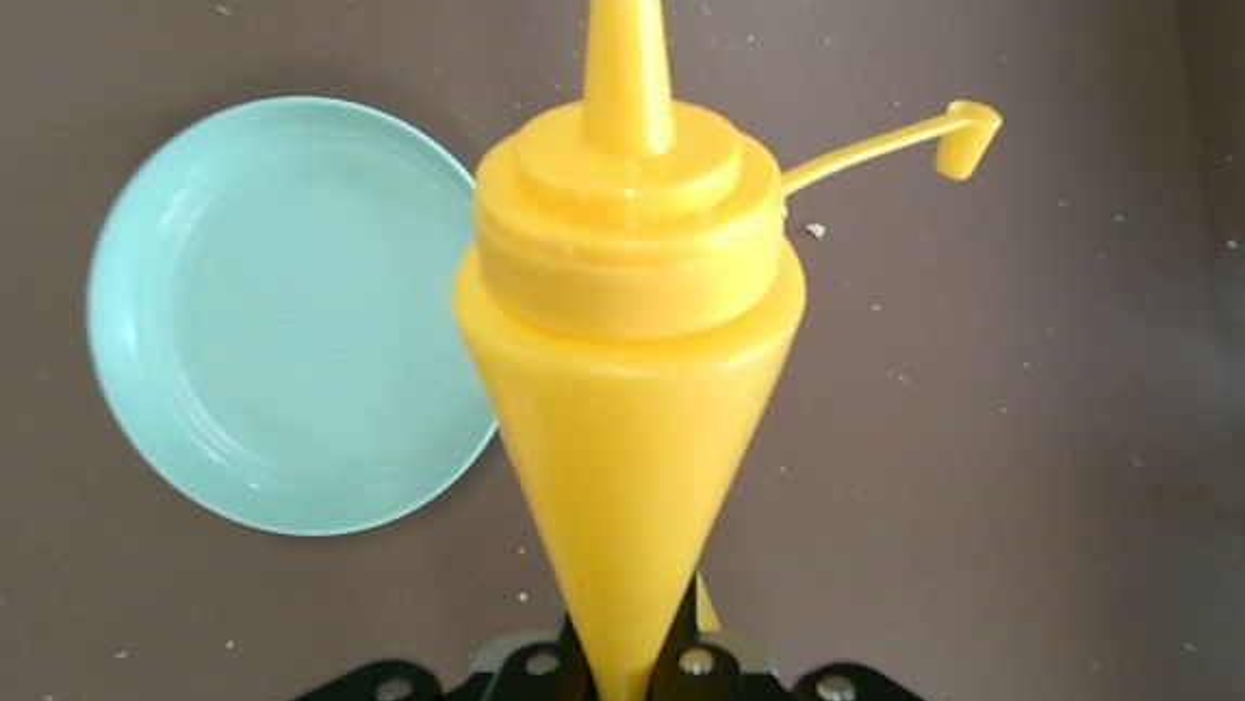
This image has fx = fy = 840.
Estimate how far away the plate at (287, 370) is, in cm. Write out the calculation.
Actual size: about 19.8 cm
Edges: (264, 99), (307, 534)
Apparent size = sqrt((307 - 264)^2 + (534 - 99)^2) = 437 px
Depth = focal length * actual size / apparent size = 840 * 19.8 / 437 = 38.1 cm
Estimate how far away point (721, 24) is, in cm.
39.4
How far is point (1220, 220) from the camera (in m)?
0.397
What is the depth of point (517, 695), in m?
0.110
